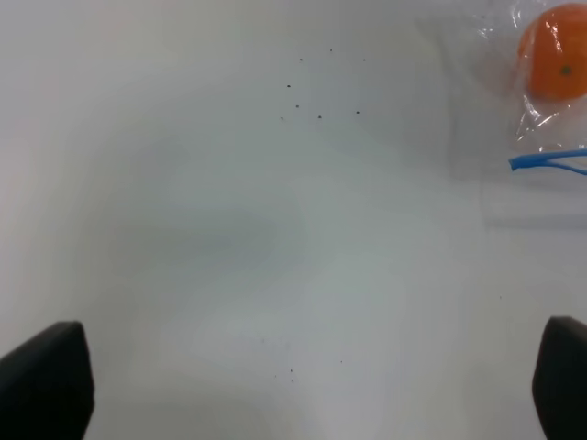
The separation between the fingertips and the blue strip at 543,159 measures 412 mm.
